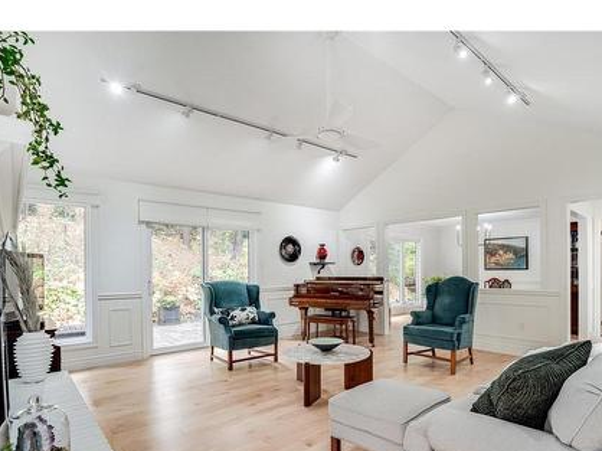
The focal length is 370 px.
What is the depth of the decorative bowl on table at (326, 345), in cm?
306.8
